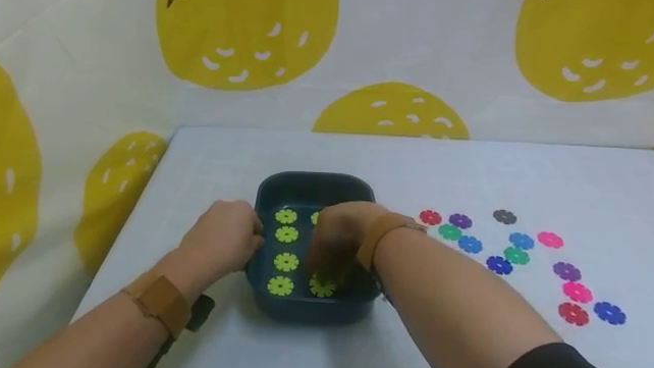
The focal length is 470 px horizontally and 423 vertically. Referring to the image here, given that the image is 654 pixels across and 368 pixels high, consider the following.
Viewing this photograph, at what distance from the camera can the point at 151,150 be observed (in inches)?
31.35

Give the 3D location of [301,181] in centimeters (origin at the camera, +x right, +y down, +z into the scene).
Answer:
(-3.9, -0.6, 69.2)

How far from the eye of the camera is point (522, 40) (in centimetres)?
80.5

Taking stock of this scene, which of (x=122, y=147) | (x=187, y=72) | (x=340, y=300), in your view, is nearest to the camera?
(x=340, y=300)

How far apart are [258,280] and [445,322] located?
12.48 inches

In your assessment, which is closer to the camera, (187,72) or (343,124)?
(187,72)

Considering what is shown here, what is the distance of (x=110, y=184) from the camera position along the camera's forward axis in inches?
26.67

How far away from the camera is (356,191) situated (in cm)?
70.6

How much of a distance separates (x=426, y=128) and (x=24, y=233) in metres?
0.700

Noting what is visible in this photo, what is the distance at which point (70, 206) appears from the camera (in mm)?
580

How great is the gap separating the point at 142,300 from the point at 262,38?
0.561m

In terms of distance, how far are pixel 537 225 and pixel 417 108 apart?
0.974 ft

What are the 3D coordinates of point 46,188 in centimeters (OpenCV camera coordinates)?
(-33.0, 0.7, 52.8)

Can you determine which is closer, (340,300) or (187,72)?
(340,300)

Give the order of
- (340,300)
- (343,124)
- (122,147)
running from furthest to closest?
1. (343,124)
2. (122,147)
3. (340,300)

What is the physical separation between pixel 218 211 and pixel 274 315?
6.67 inches

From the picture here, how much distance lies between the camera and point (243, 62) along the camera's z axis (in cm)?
82.8

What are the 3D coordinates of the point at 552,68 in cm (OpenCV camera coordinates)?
(38.5, -22.4, 83.5)

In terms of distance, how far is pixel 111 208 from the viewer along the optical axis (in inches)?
26.81

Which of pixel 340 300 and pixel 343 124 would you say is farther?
pixel 343 124

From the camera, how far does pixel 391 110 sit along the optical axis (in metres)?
0.900

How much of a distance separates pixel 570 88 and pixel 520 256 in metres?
0.369

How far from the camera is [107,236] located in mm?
677
